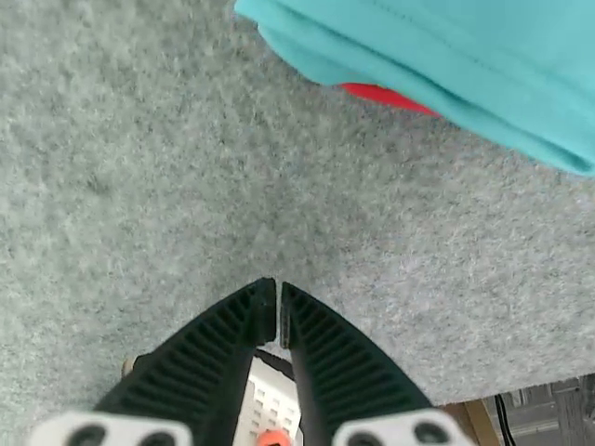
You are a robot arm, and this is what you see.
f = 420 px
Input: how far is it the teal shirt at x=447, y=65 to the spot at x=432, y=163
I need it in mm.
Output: 71
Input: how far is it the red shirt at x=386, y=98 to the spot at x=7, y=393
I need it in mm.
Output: 295
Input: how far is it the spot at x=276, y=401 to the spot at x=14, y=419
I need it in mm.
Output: 185
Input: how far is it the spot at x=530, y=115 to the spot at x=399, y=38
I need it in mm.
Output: 47
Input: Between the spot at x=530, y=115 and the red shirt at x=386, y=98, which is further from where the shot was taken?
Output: red shirt at x=386, y=98
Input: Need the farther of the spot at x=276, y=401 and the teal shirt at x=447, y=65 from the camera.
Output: spot at x=276, y=401
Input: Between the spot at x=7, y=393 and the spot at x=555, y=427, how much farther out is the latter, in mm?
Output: 1045
